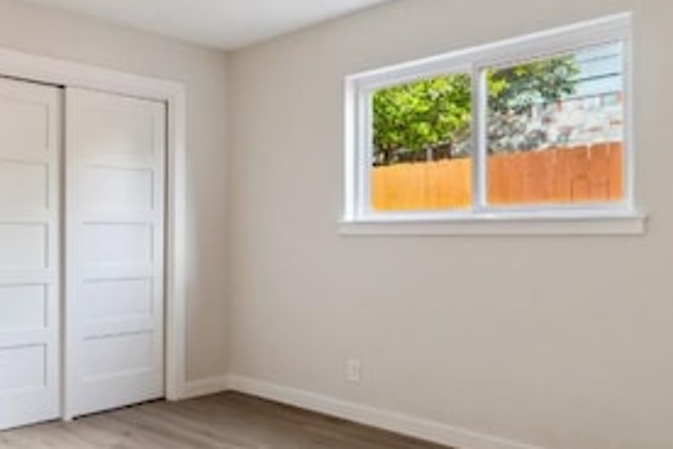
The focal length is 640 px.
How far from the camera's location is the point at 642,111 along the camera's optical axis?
3113 mm

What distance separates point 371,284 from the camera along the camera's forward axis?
3.94m

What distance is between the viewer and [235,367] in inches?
183

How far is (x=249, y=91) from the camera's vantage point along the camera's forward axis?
4.60 m

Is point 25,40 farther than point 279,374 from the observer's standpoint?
No

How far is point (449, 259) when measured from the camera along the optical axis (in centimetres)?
365

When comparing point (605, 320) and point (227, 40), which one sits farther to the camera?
point (227, 40)

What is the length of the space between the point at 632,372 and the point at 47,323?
3.02 metres

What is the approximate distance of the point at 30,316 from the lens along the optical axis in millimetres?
3501

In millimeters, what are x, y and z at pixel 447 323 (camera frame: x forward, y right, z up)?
(3648, 548, -538)

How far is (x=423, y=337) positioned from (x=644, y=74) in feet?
5.37

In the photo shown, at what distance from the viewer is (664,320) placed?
120 inches

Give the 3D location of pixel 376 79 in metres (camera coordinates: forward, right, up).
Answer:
(4.06, 0.19, 0.87)

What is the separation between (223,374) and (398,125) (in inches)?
85.1

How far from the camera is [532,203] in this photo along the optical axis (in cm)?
350

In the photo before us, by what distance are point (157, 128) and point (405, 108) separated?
1.62m

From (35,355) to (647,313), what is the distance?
123 inches

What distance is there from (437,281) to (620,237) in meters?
0.90

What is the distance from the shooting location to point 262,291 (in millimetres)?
4506

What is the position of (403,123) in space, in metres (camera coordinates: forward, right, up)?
(4.02, 0.35, 0.60)

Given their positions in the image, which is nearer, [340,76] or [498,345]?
[498,345]
